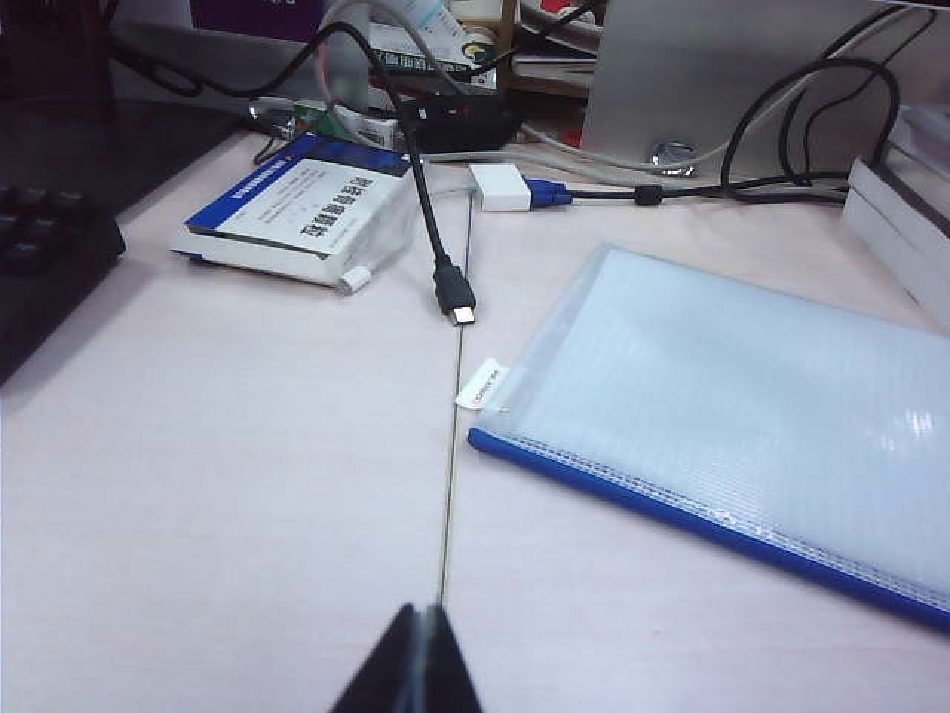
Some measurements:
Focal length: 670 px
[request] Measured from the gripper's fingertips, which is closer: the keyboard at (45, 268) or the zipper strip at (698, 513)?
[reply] zipper strip
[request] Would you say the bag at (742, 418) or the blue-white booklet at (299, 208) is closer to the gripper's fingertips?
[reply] bag
